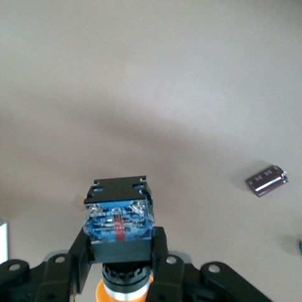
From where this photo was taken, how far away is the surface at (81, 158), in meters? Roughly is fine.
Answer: 0.42 m.
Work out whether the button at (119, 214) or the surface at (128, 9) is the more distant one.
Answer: The surface at (128, 9).
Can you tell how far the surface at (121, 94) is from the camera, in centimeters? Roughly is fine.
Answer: 40 cm.
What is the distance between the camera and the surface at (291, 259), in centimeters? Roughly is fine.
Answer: 42 cm.
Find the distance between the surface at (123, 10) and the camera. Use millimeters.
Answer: 381 mm.
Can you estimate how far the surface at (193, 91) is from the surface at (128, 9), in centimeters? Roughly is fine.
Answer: 16 cm.
